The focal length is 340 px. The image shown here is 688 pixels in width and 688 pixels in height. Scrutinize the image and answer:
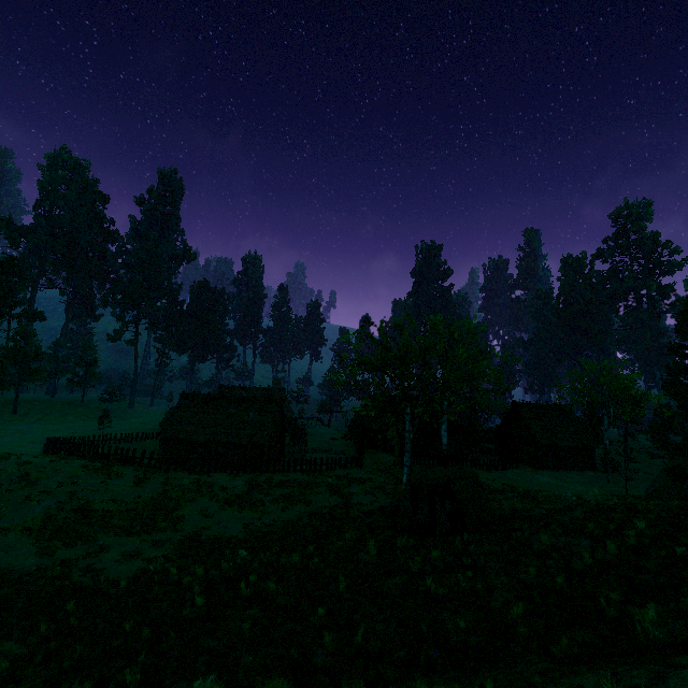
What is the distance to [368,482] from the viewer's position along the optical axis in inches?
1069

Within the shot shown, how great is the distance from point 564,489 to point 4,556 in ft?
132

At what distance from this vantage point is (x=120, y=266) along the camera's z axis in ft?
233

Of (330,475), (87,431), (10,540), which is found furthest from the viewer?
(87,431)

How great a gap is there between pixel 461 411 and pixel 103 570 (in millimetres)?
61420

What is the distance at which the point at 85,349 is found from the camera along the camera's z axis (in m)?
64.7

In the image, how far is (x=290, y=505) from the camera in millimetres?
20859

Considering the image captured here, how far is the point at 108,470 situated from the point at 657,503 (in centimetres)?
3080

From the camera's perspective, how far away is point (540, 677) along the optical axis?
15.1 ft

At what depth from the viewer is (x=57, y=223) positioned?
246 feet

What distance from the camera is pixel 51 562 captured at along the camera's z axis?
541 inches

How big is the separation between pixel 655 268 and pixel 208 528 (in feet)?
333

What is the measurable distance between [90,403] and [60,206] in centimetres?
4577

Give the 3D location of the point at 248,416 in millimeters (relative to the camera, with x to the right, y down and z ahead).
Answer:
(-11123, 8484, 40219)

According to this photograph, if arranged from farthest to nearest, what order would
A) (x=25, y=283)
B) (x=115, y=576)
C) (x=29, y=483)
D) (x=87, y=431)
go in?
(x=25, y=283)
(x=87, y=431)
(x=29, y=483)
(x=115, y=576)

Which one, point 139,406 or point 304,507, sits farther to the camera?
point 139,406

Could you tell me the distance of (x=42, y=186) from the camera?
73.8m

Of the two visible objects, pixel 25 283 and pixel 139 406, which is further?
pixel 139 406

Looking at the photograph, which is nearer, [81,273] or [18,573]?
[18,573]

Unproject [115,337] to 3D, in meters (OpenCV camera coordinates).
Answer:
(-42.08, -1.29, 63.38)

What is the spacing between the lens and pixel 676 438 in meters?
68.6

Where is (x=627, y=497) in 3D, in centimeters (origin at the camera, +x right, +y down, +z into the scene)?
(2192, 1186, 2662)

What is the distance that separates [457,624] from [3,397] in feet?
272
